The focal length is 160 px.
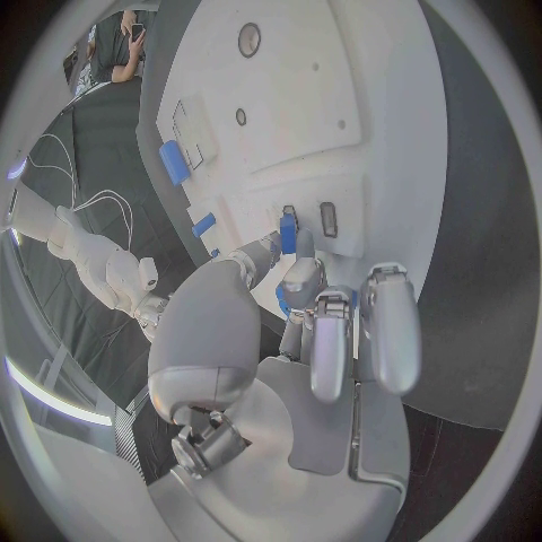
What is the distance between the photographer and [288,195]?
120 mm

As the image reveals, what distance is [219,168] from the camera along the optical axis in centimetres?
16.5

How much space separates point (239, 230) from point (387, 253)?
18.2 centimetres

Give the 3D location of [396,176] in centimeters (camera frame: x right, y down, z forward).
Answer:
(7.1, -4.5, 6.6)

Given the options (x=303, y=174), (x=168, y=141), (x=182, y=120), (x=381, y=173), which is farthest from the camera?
(x=168, y=141)

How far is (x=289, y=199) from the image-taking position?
12.1 centimetres

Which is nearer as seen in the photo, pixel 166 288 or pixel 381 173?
pixel 381 173

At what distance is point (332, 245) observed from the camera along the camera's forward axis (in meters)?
0.119

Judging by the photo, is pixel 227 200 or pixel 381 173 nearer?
pixel 381 173

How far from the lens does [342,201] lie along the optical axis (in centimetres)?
9.3

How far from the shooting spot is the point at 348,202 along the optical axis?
0.091 meters

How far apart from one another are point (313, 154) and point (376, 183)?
4.5 cm

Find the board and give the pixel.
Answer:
(339, 68)

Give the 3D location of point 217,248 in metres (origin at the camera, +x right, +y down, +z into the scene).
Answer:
(-0.108, -0.038, 0.281)

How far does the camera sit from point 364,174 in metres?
0.079

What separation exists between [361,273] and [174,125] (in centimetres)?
27.1

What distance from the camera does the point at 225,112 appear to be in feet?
0.351

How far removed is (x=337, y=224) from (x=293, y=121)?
0.065 meters
